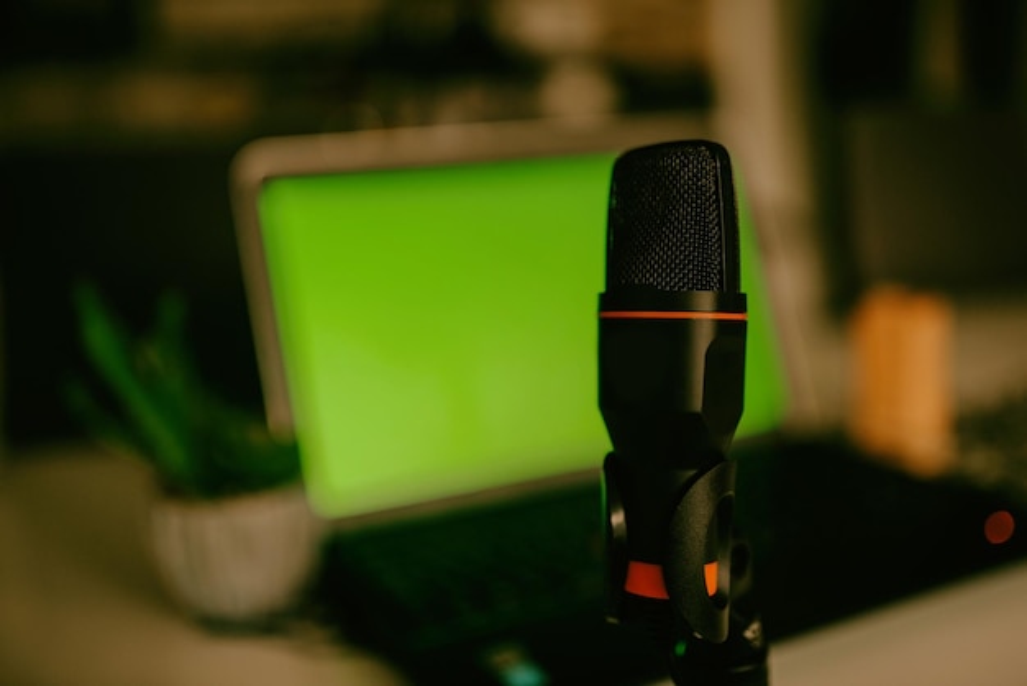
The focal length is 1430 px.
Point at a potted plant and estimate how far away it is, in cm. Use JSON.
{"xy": [199, 468], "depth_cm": 71.4}
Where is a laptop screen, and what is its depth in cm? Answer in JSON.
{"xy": [455, 324], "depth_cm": 86.7}
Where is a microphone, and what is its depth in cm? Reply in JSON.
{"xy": [673, 401], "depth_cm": 49.3}
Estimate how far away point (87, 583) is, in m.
0.765
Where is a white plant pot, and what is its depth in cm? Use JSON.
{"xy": [237, 553], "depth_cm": 69.5}
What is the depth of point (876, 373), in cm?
93.4
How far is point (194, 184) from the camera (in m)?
1.007
